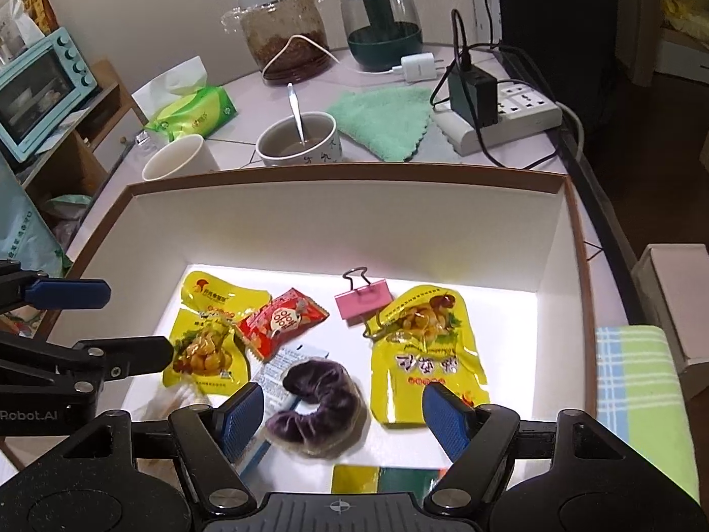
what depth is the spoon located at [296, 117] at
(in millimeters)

It's about 380 mm away.

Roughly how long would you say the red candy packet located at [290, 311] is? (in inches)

I'd say 2.5 in.

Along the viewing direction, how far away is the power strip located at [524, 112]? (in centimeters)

35.3 cm from the camera.

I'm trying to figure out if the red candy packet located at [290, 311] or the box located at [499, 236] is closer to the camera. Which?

The box is the nearer one.

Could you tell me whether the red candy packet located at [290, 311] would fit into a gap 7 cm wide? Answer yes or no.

yes

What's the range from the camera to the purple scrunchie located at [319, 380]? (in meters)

It's about 0.235 m away.

